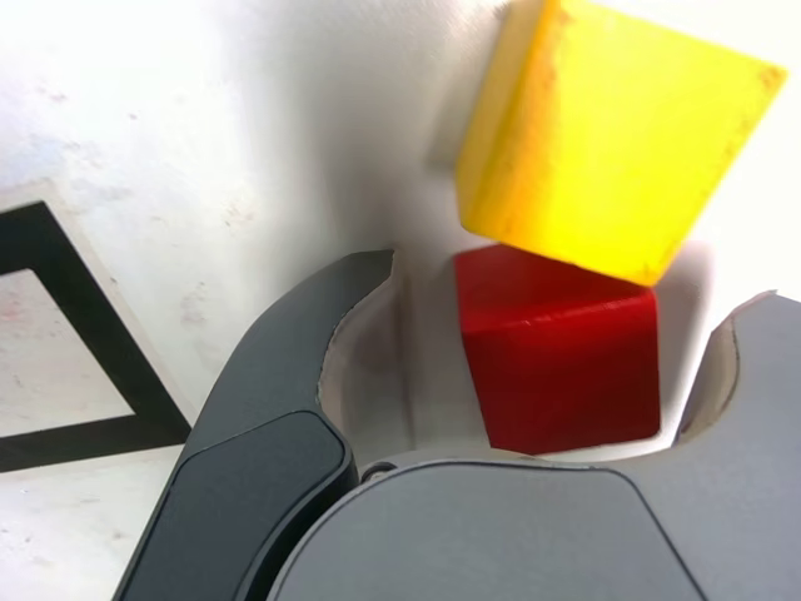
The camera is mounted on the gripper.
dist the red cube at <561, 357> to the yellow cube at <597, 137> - 4.7 centimetres
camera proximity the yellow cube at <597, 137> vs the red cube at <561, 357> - the yellow cube
